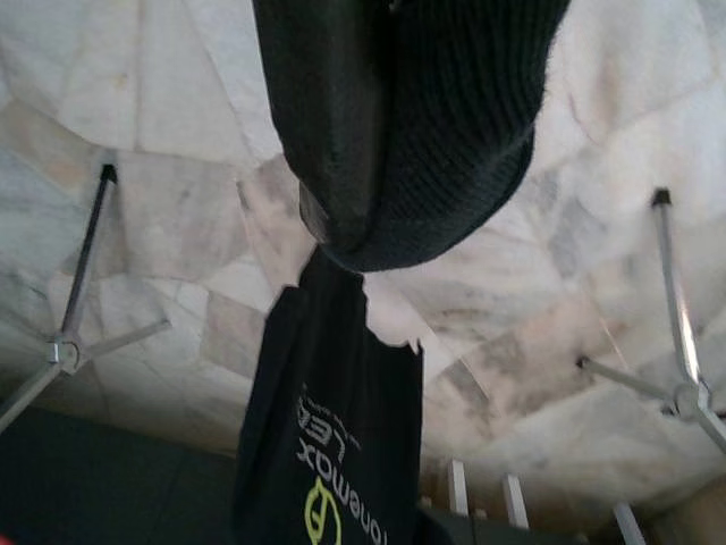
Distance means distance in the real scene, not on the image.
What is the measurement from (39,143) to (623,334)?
1.312 m

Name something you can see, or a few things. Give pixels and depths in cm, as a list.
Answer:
- ribbed black cloth (465, 112): 7.9 cm

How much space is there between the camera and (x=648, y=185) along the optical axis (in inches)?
32.34

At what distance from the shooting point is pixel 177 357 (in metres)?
1.240

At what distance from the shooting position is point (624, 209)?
33.53 inches

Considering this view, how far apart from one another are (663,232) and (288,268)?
74.5 cm

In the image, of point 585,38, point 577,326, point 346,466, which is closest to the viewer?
point 346,466

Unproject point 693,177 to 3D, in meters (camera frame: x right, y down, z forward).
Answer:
(0.606, -0.185, 0.810)

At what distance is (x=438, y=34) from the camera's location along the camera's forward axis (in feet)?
0.234

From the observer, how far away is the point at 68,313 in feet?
2.668

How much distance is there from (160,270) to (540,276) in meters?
0.856

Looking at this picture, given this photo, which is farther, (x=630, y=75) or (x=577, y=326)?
(x=577, y=326)

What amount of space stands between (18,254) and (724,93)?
147.6 cm

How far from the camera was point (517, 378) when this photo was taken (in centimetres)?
114.2

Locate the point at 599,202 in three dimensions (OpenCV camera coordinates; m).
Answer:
(0.452, -0.146, 0.848)

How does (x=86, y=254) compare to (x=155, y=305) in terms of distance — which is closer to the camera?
(x=86, y=254)

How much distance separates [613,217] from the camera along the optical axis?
862 mm

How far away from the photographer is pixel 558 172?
81.7cm
